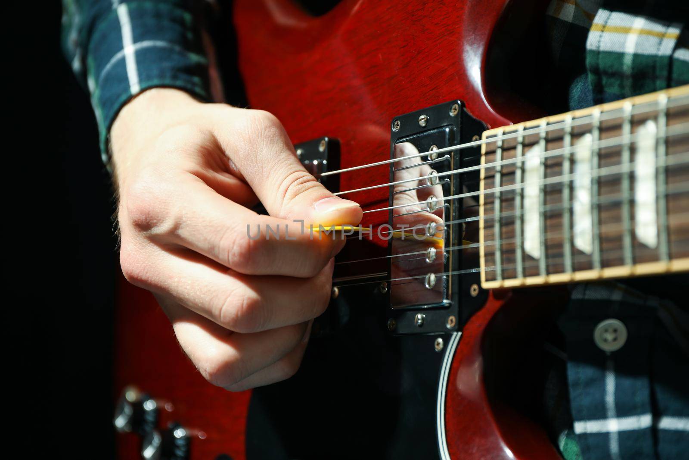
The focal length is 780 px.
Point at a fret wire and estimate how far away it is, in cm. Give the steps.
Position in the image: (661, 180)
Opposite edges: (661, 94), (663, 260)
Size in pixels = sqrt((663 - 661)^2 + (260 - 94)^2) = 166 px
Physical size ≈ 5.3 cm
Distance = focal length * physical size / size in pixels = 780 * 5.3 / 166 = 24.9 cm
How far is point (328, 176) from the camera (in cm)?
37.5
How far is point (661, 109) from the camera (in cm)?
25.3
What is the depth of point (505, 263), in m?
0.288
